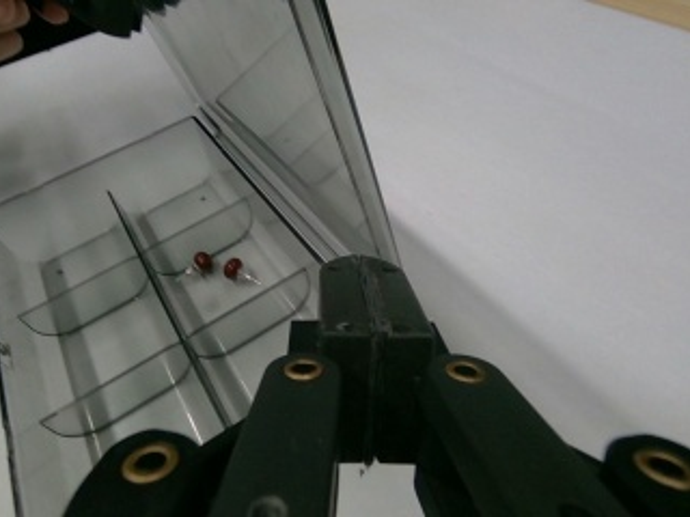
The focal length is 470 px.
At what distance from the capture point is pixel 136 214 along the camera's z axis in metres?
0.270

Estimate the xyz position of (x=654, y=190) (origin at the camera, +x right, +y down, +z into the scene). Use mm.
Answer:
(155, -34, 246)

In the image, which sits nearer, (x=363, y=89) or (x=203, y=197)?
(x=203, y=197)

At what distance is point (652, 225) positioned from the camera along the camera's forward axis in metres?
0.232

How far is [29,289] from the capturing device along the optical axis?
23.2 centimetres

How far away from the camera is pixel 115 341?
0.217m

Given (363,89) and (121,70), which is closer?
(363,89)

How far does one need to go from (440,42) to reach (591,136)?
14.8 cm

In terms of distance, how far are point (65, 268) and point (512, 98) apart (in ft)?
0.954

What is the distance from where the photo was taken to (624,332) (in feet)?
0.649

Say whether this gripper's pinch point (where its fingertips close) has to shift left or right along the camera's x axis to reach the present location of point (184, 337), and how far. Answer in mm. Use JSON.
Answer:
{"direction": "left", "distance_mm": 66}

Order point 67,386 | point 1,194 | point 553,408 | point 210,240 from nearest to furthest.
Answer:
point 553,408 → point 67,386 → point 210,240 → point 1,194

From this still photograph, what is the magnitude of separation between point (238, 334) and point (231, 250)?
0.059m

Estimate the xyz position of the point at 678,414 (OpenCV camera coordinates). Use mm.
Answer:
(118, 56, 175)

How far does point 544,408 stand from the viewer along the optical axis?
181 millimetres

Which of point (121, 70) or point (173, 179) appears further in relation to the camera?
point (121, 70)

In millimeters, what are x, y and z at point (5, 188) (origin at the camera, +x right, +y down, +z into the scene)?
(-236, -49, 307)

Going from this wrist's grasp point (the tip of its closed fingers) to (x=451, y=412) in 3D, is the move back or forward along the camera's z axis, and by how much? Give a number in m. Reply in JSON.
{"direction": "back", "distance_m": 0.052}

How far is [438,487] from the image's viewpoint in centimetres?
6.8

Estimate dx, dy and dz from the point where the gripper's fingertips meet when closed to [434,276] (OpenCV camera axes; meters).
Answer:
(0.041, 0.002, 0.111)

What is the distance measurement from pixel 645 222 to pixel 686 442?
106 mm

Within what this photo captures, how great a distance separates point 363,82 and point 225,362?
0.231 m

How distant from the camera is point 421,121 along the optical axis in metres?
0.303

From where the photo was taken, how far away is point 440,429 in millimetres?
62

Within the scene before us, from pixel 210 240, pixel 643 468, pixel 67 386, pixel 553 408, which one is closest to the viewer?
pixel 643 468

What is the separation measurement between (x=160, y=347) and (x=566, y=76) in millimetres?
301

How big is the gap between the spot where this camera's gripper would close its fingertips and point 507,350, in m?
0.111
